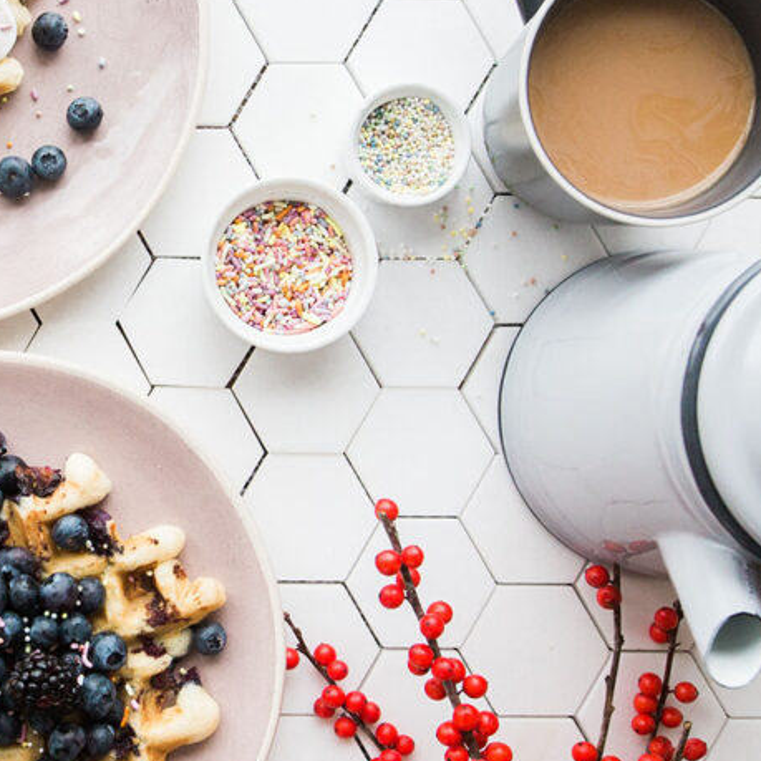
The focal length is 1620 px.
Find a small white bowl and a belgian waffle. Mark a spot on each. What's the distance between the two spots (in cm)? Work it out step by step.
Small white bowl: at (355, 251), depth ≈ 64.0 cm
Belgian waffle: at (143, 677), depth ≈ 61.6 cm
Offset in the image plane ≈ 18.4 cm
Depth offset = 64.0 - 61.6 = 2.4 cm
Total distance = √(offset in the image plane² + depth offset²) = √(18.4² + 2.4²) = 18.6 cm
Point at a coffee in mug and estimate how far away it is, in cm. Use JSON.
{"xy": [640, 93], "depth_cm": 60.6}
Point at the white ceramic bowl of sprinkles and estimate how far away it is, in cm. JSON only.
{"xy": [290, 264], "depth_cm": 64.1}
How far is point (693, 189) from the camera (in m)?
0.61
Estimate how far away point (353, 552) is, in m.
0.66
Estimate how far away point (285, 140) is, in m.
0.66
